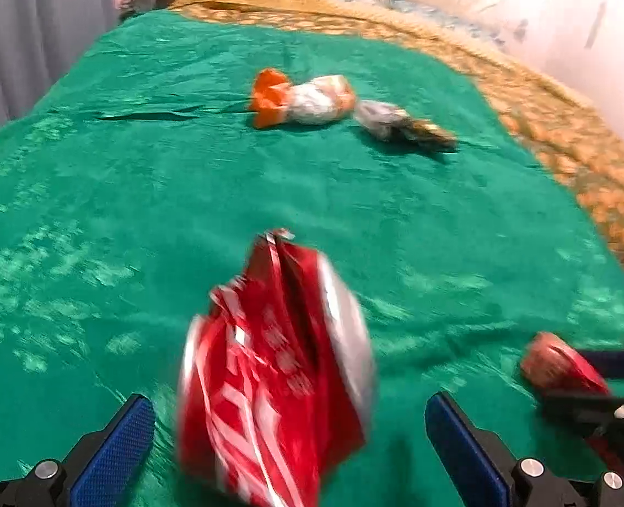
distance camera to the dark gold-tipped wrapper at (401, 125): 26.6 centimetres
closest between the orange-and-white wrapper at (302, 100) and the green bedspread at (124, 185): the green bedspread
how much farther the surface at (85, 106) is than the crushed red can at (276, 395): 18.1 centimetres
